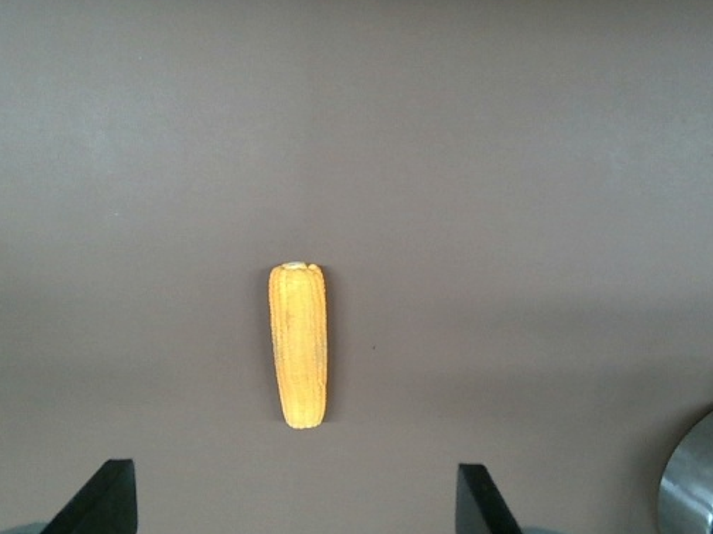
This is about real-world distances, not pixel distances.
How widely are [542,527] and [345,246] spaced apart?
1.153 feet

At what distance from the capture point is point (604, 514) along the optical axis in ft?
1.823

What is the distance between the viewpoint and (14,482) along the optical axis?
55.4cm

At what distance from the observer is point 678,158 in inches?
20.13

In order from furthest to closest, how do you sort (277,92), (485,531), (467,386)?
1. (467,386)
2. (277,92)
3. (485,531)

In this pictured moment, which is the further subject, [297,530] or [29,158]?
[297,530]

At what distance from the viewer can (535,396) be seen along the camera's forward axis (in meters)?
0.540

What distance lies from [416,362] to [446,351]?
3.1 cm

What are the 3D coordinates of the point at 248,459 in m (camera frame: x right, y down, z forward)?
(-0.110, 0.197, 0.550)

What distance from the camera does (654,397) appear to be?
0.540 meters

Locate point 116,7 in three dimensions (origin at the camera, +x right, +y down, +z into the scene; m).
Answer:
(-0.220, -0.238, 0.496)

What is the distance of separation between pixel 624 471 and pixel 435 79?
426 millimetres

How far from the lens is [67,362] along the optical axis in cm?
53.7

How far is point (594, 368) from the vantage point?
53.6 cm

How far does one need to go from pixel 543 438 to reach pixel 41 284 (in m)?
0.521

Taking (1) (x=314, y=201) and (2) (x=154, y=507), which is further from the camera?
(2) (x=154, y=507)

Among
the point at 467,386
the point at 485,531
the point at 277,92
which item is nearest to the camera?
the point at 485,531

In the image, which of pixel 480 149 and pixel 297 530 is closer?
pixel 480 149

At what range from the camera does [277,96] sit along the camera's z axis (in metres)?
0.505

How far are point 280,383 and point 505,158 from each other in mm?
294

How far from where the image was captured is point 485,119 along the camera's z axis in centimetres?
50.7

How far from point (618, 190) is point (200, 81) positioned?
1.315ft

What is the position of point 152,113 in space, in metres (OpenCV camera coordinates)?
(-0.192, -0.144, 0.507)
